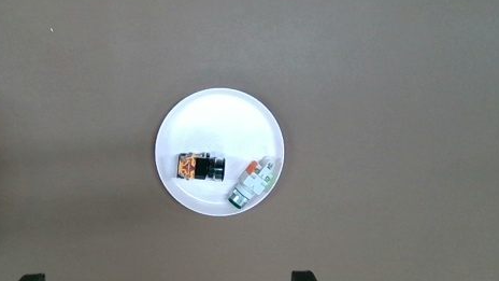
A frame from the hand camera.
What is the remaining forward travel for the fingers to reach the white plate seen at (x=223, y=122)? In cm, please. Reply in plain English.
The forward distance from the fingertips along the gripper's pointing direction to the white plate seen at (x=223, y=122) is 44.5 cm.

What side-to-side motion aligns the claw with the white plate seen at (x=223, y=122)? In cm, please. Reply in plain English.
The side offset from the fingertips to the white plate seen at (x=223, y=122) works out to 5.4 cm to the right.

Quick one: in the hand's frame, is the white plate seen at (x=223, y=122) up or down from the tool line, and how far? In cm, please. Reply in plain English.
Viewed through the wrist-mounted camera, the white plate seen at (x=223, y=122) is displaced vertically from the gripper's boresight by 1.8 cm up.

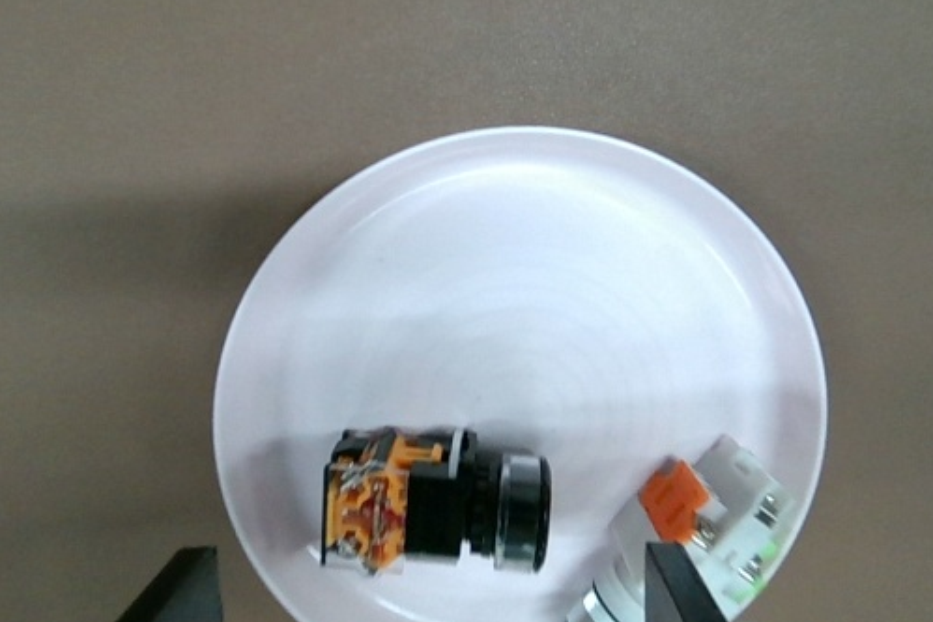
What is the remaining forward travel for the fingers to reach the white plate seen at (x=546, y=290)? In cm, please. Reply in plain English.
The forward distance from the fingertips along the gripper's pointing direction to the white plate seen at (x=546, y=290) is 6.7 cm.

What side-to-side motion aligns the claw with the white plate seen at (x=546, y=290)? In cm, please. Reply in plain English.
The side offset from the fingertips to the white plate seen at (x=546, y=290) works out to 3.2 cm to the right.

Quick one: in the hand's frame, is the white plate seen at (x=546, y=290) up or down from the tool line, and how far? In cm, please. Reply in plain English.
Viewed through the wrist-mounted camera, the white plate seen at (x=546, y=290) is displaced vertically from the gripper's boresight by 5.4 cm up.

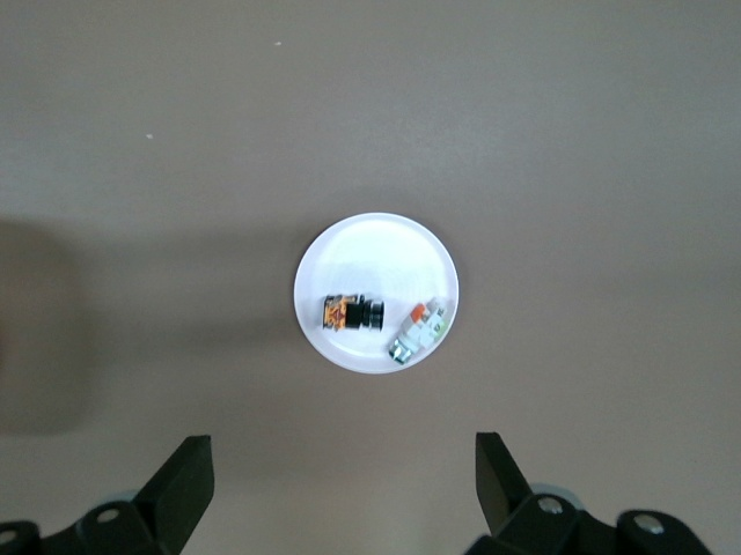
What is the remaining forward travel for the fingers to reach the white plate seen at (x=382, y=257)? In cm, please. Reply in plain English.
The forward distance from the fingertips along the gripper's pointing direction to the white plate seen at (x=382, y=257) is 35.1 cm.

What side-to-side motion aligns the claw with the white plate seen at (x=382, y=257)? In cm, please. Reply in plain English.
The side offset from the fingertips to the white plate seen at (x=382, y=257) works out to 2.5 cm to the right.

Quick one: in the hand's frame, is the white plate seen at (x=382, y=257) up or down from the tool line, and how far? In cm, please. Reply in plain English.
Viewed through the wrist-mounted camera, the white plate seen at (x=382, y=257) is displaced vertically from the gripper's boresight by 4.4 cm up.

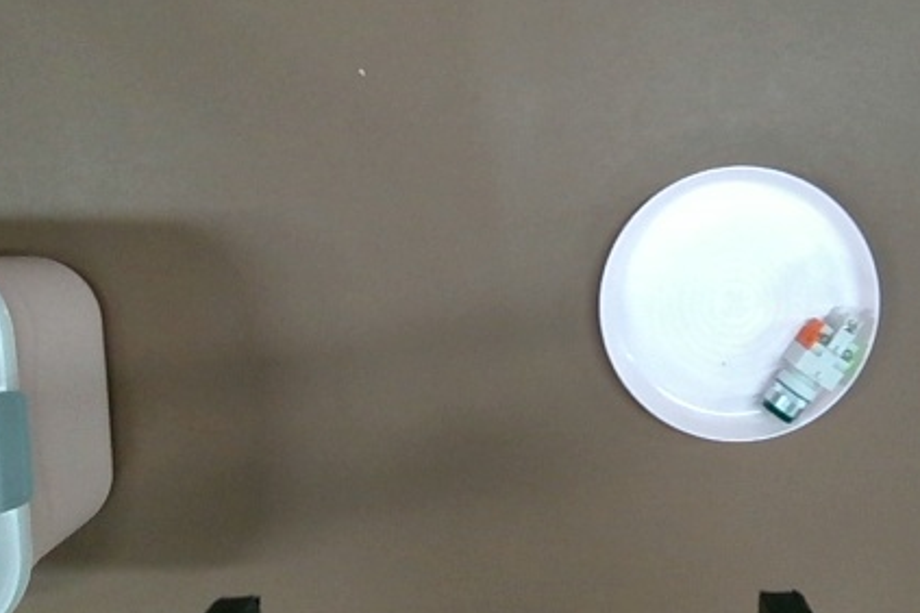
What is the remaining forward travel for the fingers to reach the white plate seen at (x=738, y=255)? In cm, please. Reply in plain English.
The forward distance from the fingertips along the gripper's pointing direction to the white plate seen at (x=738, y=255) is 41.1 cm.

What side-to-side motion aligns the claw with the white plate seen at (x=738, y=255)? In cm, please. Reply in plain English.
The side offset from the fingertips to the white plate seen at (x=738, y=255) works out to 13.1 cm to the right.

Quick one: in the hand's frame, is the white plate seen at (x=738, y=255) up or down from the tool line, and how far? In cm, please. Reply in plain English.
Viewed through the wrist-mounted camera, the white plate seen at (x=738, y=255) is displaced vertically from the gripper's boresight by 4.5 cm up.

